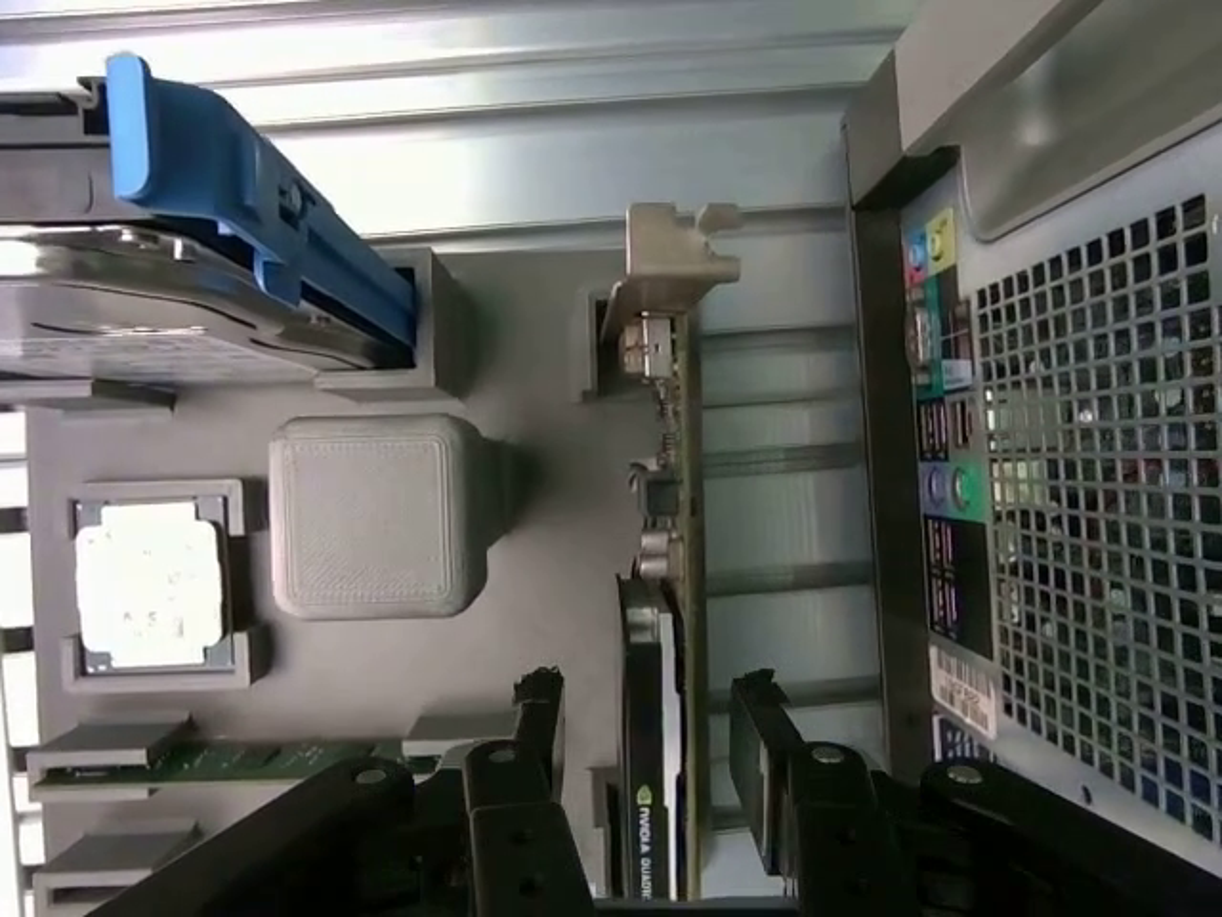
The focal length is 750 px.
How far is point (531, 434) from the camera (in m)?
0.245
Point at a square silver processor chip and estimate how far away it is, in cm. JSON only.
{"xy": [149, 577], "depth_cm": 22.7}
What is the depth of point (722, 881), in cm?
25.2
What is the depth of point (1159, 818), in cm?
14.1
